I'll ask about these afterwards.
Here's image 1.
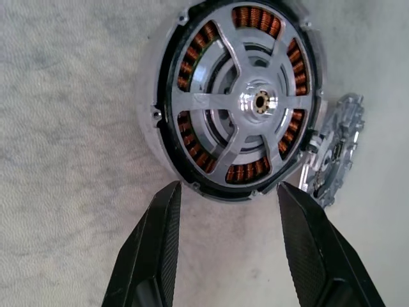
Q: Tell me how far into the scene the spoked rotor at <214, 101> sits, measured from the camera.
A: 9.6 cm
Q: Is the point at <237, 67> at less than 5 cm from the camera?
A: No
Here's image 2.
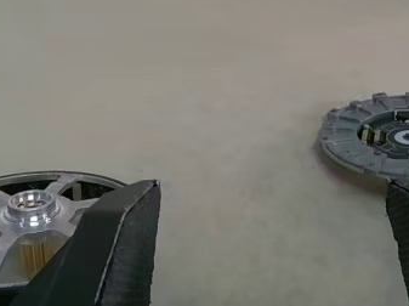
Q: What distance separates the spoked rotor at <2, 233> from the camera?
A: 15.9 cm
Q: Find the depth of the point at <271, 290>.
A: 18.4 cm
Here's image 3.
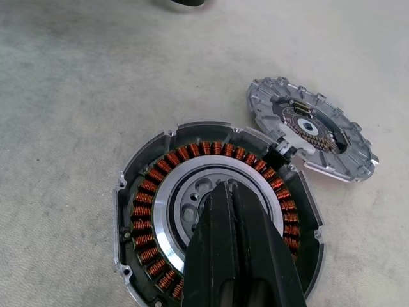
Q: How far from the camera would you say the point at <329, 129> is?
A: 17.6 cm
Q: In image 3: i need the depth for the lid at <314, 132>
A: 16.4 cm
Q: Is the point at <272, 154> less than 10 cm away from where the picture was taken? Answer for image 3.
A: No
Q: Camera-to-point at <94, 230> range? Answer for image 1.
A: 12.8 cm
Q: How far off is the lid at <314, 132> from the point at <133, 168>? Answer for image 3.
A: 11.8 cm
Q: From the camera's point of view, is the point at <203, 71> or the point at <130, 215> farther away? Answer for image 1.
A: The point at <130, 215>
